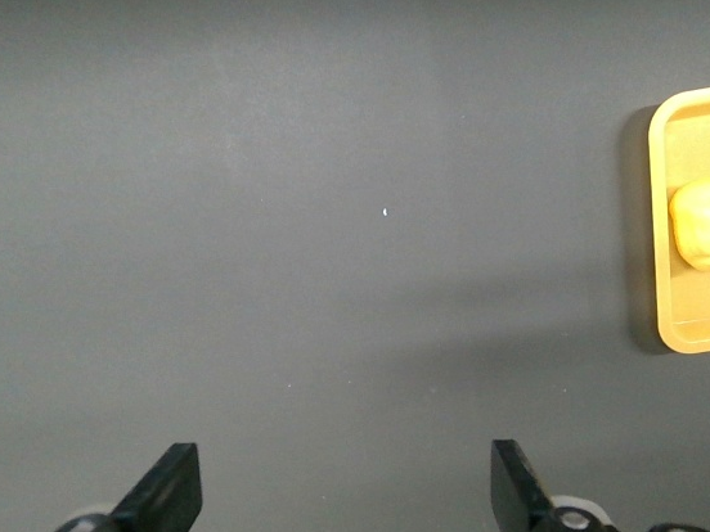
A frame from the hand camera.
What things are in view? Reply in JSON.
["yellow tray", "rounded yellow object", "black gripper fingers", "grey surface"]
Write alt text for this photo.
A yellow tray with a rounded yellow item sits at the right of a grey surface, above a black gripper.
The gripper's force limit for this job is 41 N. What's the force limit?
The force limit is 41 N.
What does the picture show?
A plain grey surface with a yellow tray holding a rounded yellow object at the right edge, and two black gripper fingers at the bottom.
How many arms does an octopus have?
An octopus has eight arms.
I need to know if the point seen at (709,225) is closer than 1000 millimetres to the camera. (Y/N)
Y
